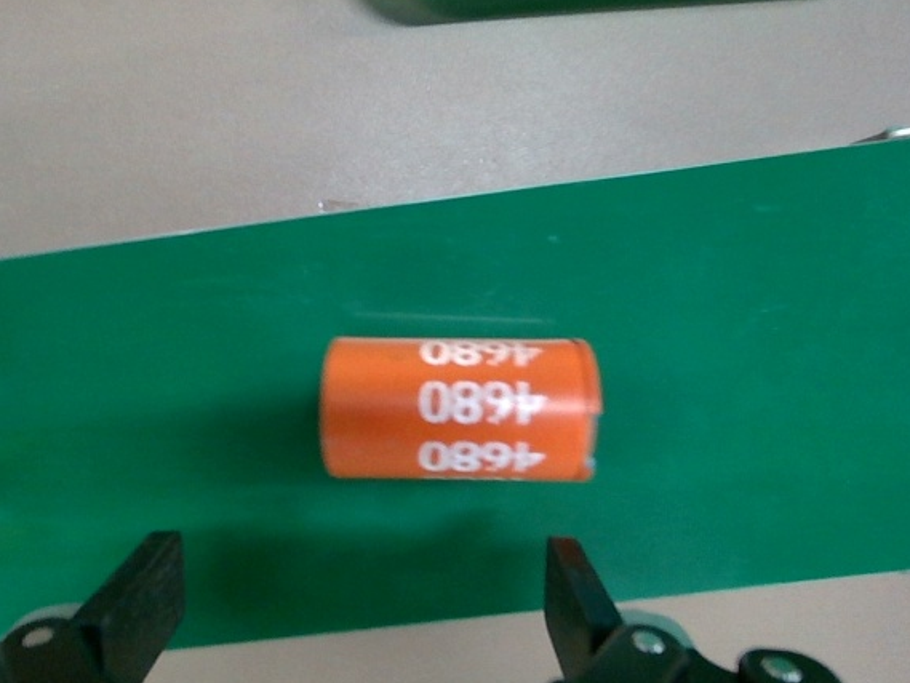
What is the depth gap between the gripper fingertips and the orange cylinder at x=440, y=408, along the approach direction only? Estimated 1.9 cm.
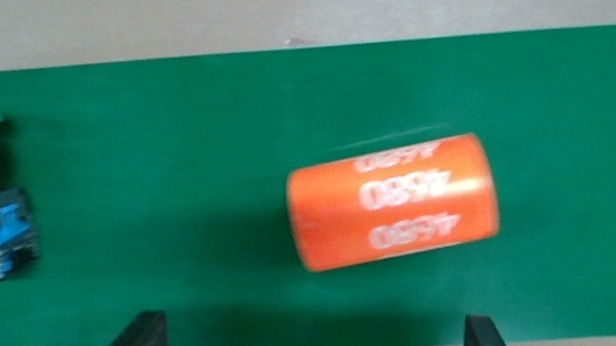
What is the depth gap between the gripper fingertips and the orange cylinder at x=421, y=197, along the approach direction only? Estimated 4.5 cm.
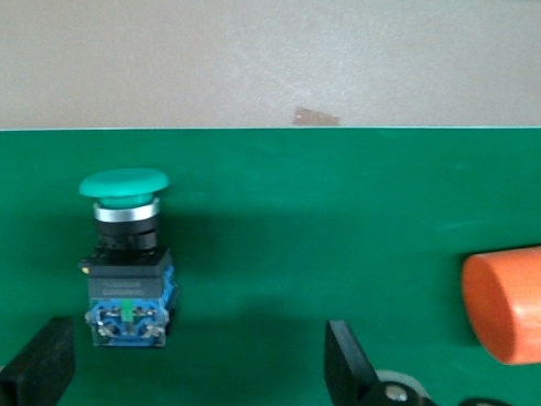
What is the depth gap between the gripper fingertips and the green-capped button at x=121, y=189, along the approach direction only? Estimated 2.7 cm.
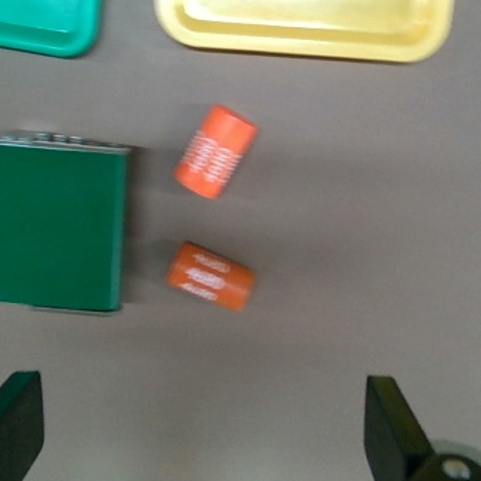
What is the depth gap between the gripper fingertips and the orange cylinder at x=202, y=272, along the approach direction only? Estimated 37.7 cm.
